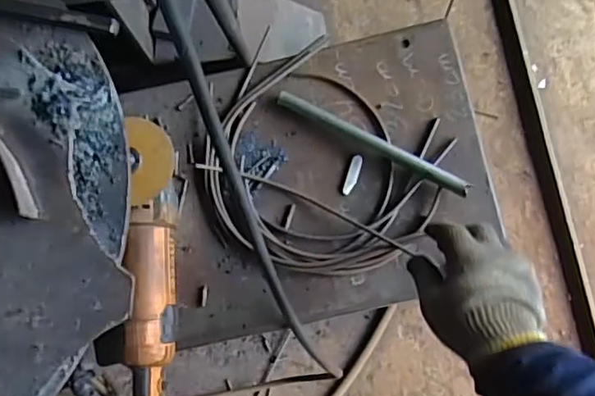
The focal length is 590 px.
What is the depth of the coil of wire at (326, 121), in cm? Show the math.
Edge pixels: (228, 111), (441, 269)
Actual span ≈ 31.2 cm
Span in the image = sqrt((441 - 228)^2 + (269 - 111)^2) = 265 px
Distance from the camera = focal length * actual span / span in the image = 590 * 31.2 / 265 = 69.5 cm
